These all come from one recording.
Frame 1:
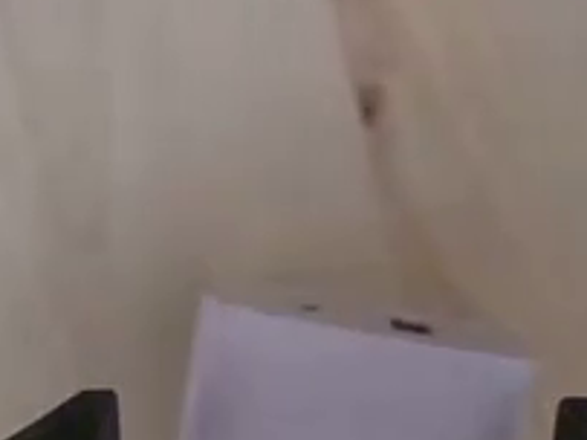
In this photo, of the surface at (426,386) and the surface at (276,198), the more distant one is the surface at (276,198).
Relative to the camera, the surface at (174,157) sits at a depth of thirteen centimetres.
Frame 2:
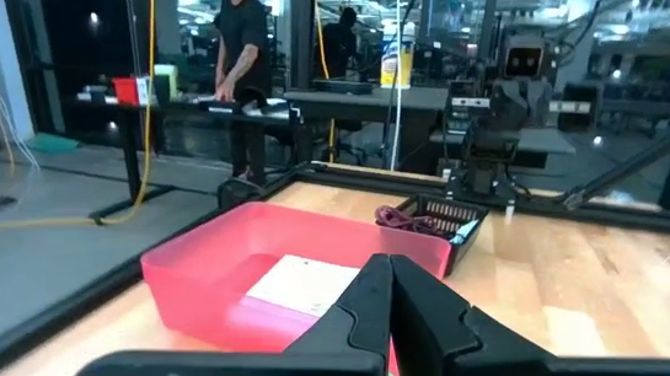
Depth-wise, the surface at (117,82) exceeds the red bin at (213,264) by one hundred ninety-two centimetres.
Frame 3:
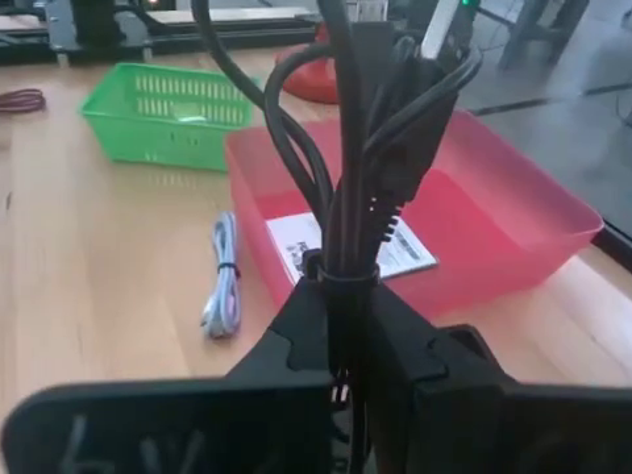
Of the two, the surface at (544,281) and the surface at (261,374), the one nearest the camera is the surface at (261,374).
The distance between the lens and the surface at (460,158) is forty-five centimetres.
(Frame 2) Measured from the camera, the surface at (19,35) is three hundred eighty-seven centimetres away.
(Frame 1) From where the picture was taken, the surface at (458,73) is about thirteen centimetres away.
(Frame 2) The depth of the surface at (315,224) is forty-eight centimetres.
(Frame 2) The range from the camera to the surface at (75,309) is thirty-seven centimetres.
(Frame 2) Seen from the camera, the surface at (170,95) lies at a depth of two hundred thirty-seven centimetres.
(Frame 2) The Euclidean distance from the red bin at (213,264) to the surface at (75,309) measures thirteen centimetres.
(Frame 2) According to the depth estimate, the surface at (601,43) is two hundred seventy-four centimetres from the camera.
